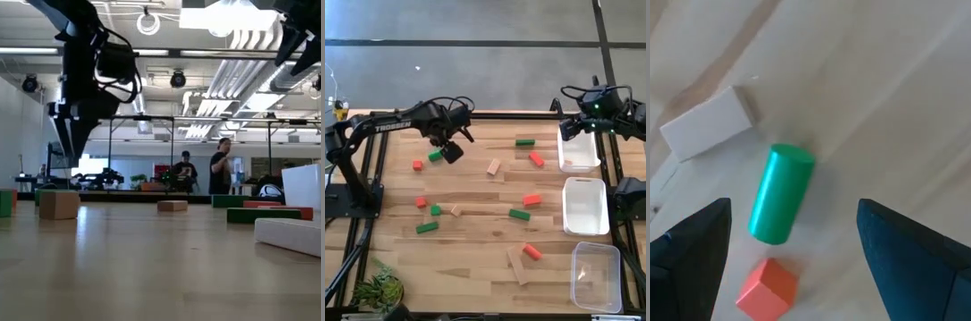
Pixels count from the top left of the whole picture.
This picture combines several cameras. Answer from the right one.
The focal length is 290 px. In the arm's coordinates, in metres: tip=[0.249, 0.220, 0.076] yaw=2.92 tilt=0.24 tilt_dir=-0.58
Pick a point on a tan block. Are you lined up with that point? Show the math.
Tan block: at (710, 126)
Where the gripper would land: (820, 155)
Offset right in the image ≈ -0.071 m
Offset up in the image ≈ 0.021 m
Image right, in the arm's axes = (cos(yaw), sin(yaw)) = (cos(2.92), sin(2.92)) = (-0.976, 0.220)
Image up, in the arm's axes = (-sin(yaw), cos(yaw)) = (-0.220, -0.976)
Move = offset right * image right + offset up * image up = -0.071 * (-0.976, 0.220) + 0.021 * (-0.220, -0.976) = (0.065, -0.036) m
Target = tip + move = (0.249, 0.220) + (0.065, -0.036) = (0.314, 0.184) m
Distance to move = sqrt(0.065^2 + (-0.036)^2) = 0.074 m
Lined up (within 0.02 m)? 0.074 >= 0.02, so no
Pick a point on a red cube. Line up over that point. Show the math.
Red cube: at (766, 290)
Where the gripper would land: (820, 155)
Offset right in the image ≈ -0.033 m
Offset up in the image ≈ -0.099 m
Image right, in the arm's axes = (cos(yaw), sin(yaw)) = (cos(2.92), sin(2.92)) = (-0.976, 0.220)
Image up, in the arm's axes = (-sin(yaw), cos(yaw)) = (-0.220, -0.976)
Move = offset right * image right + offset up * image up = -0.033 * (-0.976, 0.220) + (-0.099) * (-0.220, -0.976) = (0.054, 0.089) m
Target = tip + move = (0.249, 0.220) + (0.054, 0.089) = (0.303, 0.309) m
Distance to move = sqrt(0.054^2 + 0.089^2) = 0.104 m
Already lined up (within 0.02 m)? 0.104 >= 0.02, so no
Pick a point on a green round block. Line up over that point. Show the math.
Green round block: at (782, 195)
Where the gripper would land: (820, 155)
Offset right in the image ≈ -0.020 m
Offset up in the image ≈ -0.021 m
Image right, in the arm's axes = (cos(yaw), sin(yaw)) = (cos(2.92), sin(2.92)) = (-0.976, 0.220)
Image up, in the arm's axes = (-sin(yaw), cos(yaw)) = (-0.220, -0.976)
Move = offset right * image right + offset up * image up = -0.020 * (-0.976, 0.220) + (-0.021) * (-0.220, -0.976) = (0.024, 0.016) m
Target = tip + move = (0.249, 0.220) + (0.024, 0.016) = (0.273, 0.236) m
Distance to move = sqrt(0.024^2 + 0.016^2) = 0.029 m
Already lined up (within 0.02 m)? 0.029 >= 0.02, so no
